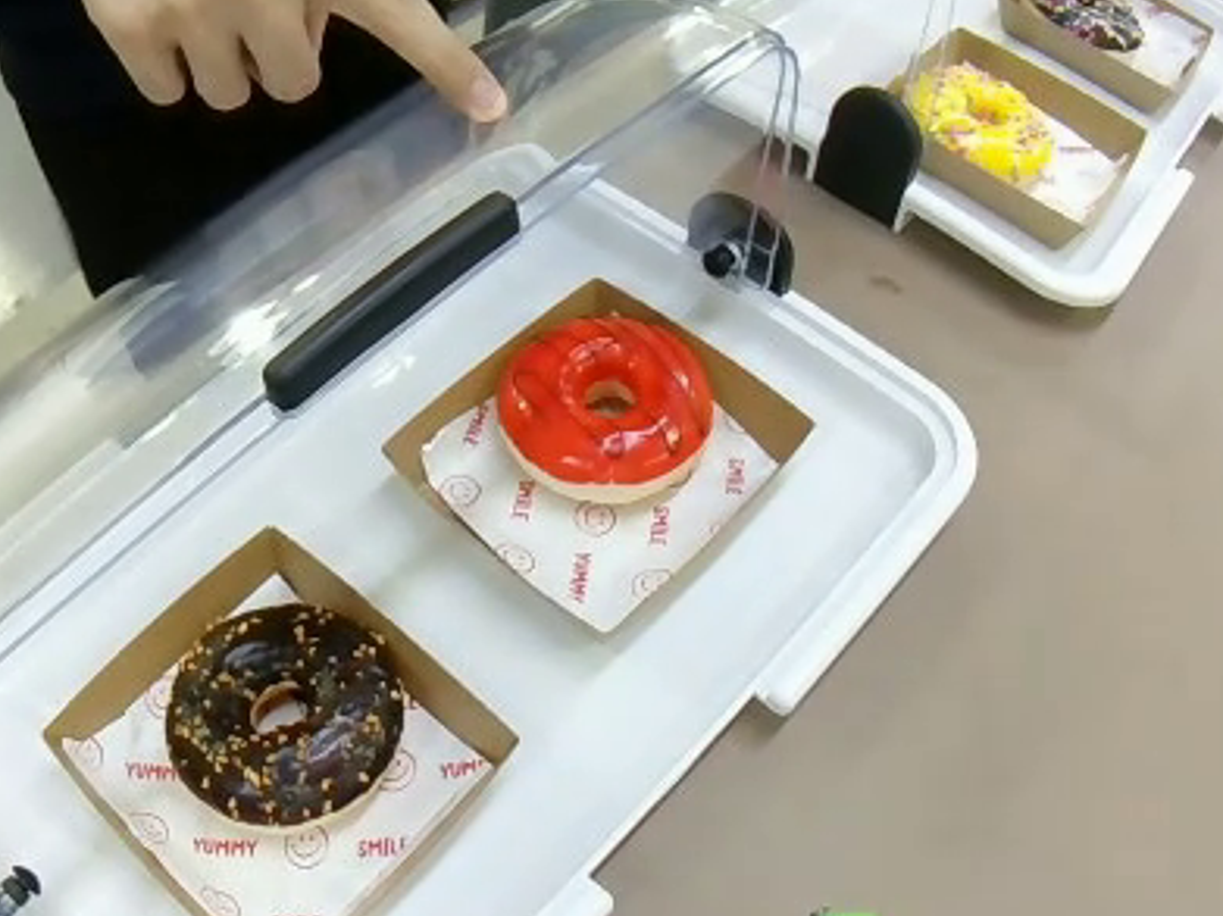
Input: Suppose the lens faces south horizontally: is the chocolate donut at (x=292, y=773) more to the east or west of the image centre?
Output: East.
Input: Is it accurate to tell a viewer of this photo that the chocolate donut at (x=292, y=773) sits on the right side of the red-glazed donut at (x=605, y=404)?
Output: No.
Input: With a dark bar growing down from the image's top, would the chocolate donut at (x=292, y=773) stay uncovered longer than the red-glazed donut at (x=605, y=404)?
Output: Yes.
